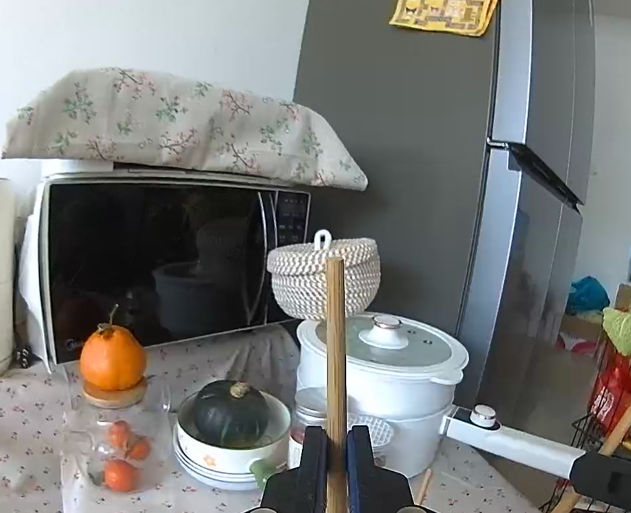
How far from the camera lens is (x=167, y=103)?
0.497 meters

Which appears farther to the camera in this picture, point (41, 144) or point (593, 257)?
point (593, 257)

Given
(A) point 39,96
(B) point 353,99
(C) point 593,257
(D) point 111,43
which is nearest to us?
(A) point 39,96

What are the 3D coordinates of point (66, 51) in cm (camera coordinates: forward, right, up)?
(64.0, -50.4, 44.9)

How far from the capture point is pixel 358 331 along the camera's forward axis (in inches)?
22.11

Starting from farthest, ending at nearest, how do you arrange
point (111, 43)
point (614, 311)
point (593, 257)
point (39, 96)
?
1. point (593, 257)
2. point (111, 43)
3. point (614, 311)
4. point (39, 96)

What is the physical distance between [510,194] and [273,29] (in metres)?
0.749

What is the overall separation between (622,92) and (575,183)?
2345 millimetres

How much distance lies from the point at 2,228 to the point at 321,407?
1.666 feet

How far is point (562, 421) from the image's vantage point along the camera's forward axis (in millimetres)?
1355

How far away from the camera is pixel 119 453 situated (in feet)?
1.368

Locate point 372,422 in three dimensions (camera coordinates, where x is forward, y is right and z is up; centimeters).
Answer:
(43.0, 6.4, -18.7)

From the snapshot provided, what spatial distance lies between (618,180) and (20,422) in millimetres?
3417

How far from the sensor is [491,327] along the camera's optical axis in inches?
26.57

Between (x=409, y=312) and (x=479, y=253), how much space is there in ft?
0.641

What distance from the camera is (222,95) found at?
0.553m

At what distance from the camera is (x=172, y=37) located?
31.34 inches

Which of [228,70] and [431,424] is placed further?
[228,70]

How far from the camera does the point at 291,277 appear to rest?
566 mm

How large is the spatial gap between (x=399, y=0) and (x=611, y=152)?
103.14 inches

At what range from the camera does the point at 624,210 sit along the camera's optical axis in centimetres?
233.5

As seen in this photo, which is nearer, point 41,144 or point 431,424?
point 41,144

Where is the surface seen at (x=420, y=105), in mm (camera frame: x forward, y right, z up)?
(774, 207, 317)
